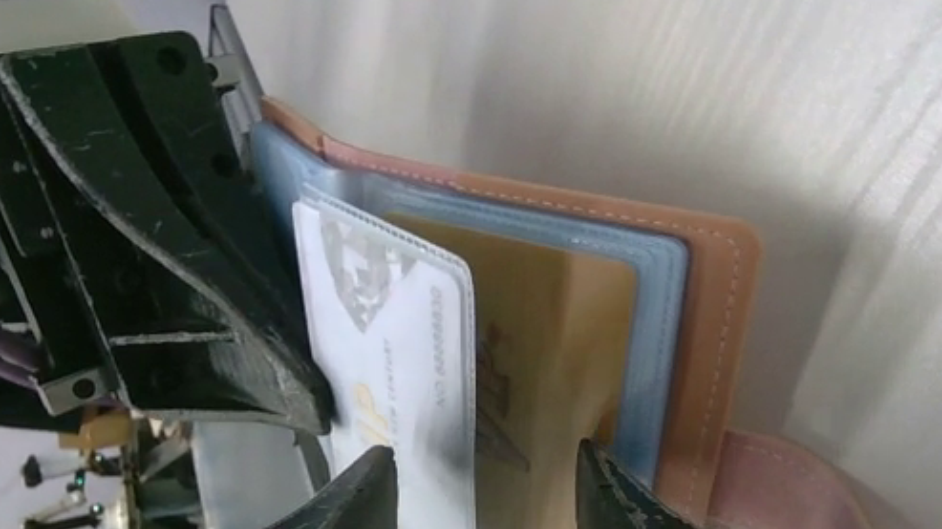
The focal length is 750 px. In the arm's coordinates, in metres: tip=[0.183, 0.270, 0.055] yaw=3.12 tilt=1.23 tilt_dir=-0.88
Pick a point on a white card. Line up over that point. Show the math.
White card: pixel (396, 394)
Where the gripper would land: (487, 461)
Offset right in the picture ≈ -0.014 m
Offset up in the picture ≈ 0.012 m
Picture right, in the arm's axes = (cos(yaw), sin(yaw)) = (cos(3.12), sin(3.12)) = (-1.000, 0.022)
Picture up, in the arm's axes = (-sin(yaw), cos(yaw)) = (-0.022, -1.000)
Move = offset right × picture right + offset up × picture up = -0.014 × (-1.000, 0.022) + 0.012 × (-0.022, -1.000) = (0.014, -0.012) m
Target = tip + move = (0.183, 0.270) + (0.014, -0.012) = (0.197, 0.258) m
Distance to move = √(0.014² + (-0.012)²) = 0.018 m
Already lined up (within 0.02 m)? 0.018 < 0.02, so yes
